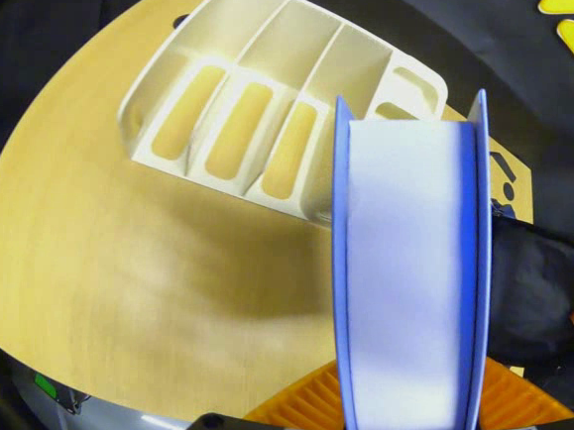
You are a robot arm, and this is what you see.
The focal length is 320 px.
In this picture, how far from the camera is point (x=546, y=32) in millimeters?
297 mm
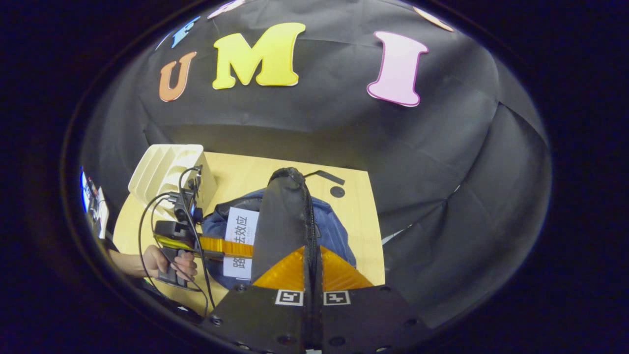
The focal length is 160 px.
In this picture, how far from the camera is point (x=383, y=135) in millimeters?
491 mm
